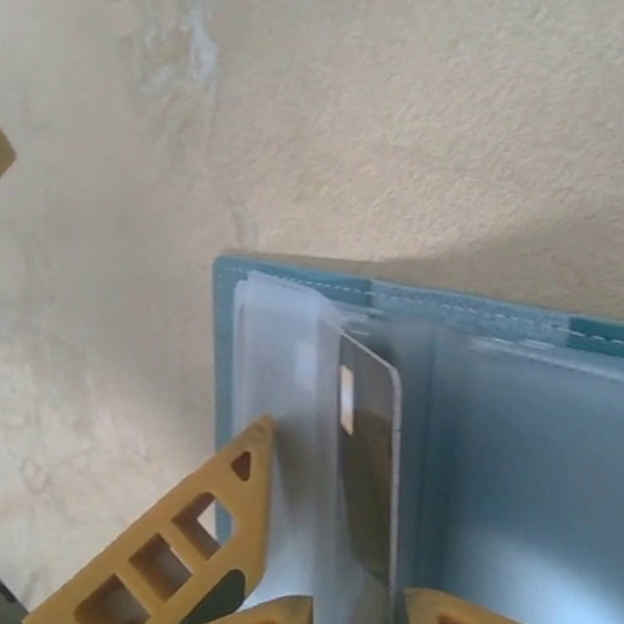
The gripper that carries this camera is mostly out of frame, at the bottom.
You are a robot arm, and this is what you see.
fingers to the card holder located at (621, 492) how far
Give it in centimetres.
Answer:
4.3 centimetres
